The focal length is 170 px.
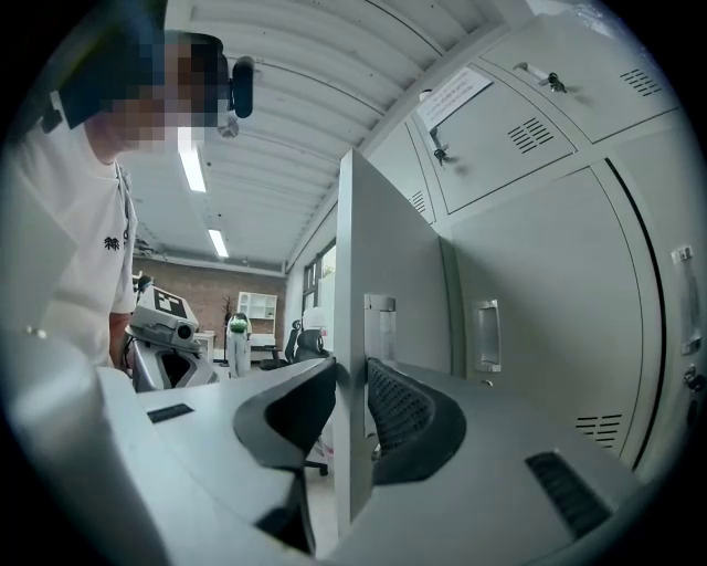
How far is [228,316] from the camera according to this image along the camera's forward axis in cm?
365.8

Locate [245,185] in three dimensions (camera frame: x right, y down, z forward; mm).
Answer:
(-1437, -1302, 1831)

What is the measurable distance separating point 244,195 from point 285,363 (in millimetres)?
2717

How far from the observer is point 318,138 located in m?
1.378

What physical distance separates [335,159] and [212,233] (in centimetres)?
229.2

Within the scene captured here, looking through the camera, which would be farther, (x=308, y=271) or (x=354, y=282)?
(x=308, y=271)

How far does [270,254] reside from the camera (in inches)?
156.93

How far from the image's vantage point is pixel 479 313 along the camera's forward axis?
0.721 feet

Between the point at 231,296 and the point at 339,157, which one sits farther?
the point at 231,296

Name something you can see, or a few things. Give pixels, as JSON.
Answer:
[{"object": "door", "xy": [387, 276]}]

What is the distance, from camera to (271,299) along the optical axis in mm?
4324

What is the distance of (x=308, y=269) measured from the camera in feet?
13.598

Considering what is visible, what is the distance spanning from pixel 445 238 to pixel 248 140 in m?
2.095

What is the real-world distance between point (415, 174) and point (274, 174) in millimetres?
2069

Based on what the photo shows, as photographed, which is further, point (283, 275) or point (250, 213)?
point (283, 275)

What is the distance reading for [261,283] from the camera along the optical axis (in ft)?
14.005

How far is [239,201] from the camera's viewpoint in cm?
210.8

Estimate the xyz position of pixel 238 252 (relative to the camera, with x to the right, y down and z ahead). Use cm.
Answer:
(-288.6, -74.2, 368.8)
